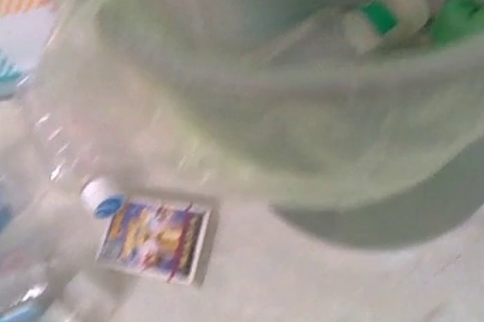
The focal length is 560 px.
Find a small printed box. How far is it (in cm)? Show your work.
Location: (154, 236)
Edge pixels: (145, 275), (161, 198)
Apparent span = √((161 − 145)² + (275 − 198)²) = 79 px
True span ≈ 6.3 cm
Depth = focal length × true span / apparent span = 560 × 6.3 / 79 = 44.7 cm
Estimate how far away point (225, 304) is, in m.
0.425
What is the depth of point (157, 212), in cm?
46.0
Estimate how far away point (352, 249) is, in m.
0.417
